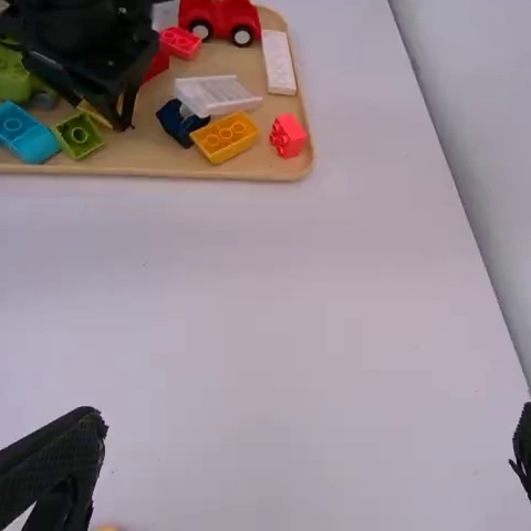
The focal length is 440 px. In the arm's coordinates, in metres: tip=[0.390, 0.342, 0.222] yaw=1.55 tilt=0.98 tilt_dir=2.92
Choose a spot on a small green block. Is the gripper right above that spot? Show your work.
Small green block: at (77, 135)
Where the gripper would land: (213, 483)
Offset right in the image ≈ -0.150 m
Offset up in the image ≈ 0.280 m
Image right, in the arm's axes = (cos(yaw), sin(yaw)) = (cos(1.55), sin(1.55)) = (0.021, 1.000)
Image up, in the arm's axes = (-sin(yaw), cos(yaw)) = (-1.000, 0.021)
Move = offset right × image right + offset up × image up = -0.150 × (0.021, 1.000) + 0.280 × (-1.000, 0.021) = (-0.283, -0.144) m
Goal = tip + move = (0.390, 0.342) + (-0.283, -0.144) = (0.107, 0.198) m
Length of the move = √((-0.283)² + (-0.144)²) = 0.318 m
Lined up (within 0.02 m)? 0.318 ≥ 0.02, so no
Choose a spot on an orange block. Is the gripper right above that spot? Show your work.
Orange block: at (226, 137)
Where the gripper would land: (213, 483)
Offset right in the image ≈ -0.020 m, ignoring height (the point only appears right of the landing spot because of the viewpoint)
Offset up in the image ≈ 0.303 m
Image right, in the arm's axes = (cos(yaw), sin(yaw)) = (cos(1.55), sin(1.55)) = (0.021, 1.000)
Image up, in the arm's axes = (-sin(yaw), cos(yaw)) = (-1.000, 0.021)
Move = offset right × image right + offset up × image up = -0.020 × (0.021, 1.000) + 0.303 × (-1.000, 0.021) = (-0.303, -0.014) m
Goal = tip + move = (0.390, 0.342) + (-0.303, -0.014) = (0.087, 0.328) m
Length of the move = √((-0.303)² + (-0.014)²) = 0.303 m
Lined up (within 0.02 m)? 0.303 ≥ 0.02, so no
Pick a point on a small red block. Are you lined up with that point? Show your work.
Small red block: at (288, 135)
Where the gripper would land: (213, 483)
Offset right in the image ≈ 0.040 m
Offset up in the image ≈ 0.315 m
Image right, in the arm's axes = (cos(yaw), sin(yaw)) = (cos(1.55), sin(1.55)) = (0.021, 1.000)
Image up, in the arm's axes = (-sin(yaw), cos(yaw)) = (-1.000, 0.021)
Move = offset right × image right + offset up × image up = 0.040 × (0.021, 1.000) + 0.315 × (-1.000, 0.021) = (-0.314, 0.047) m
Goal = tip + move = (0.390, 0.342) + (-0.314, 0.047) = (0.076, 0.389) m
Length of the move = √((-0.314)² + 0.047²) = 0.317 m
Lined up (within 0.02 m)? 0.317 ≥ 0.02, so no
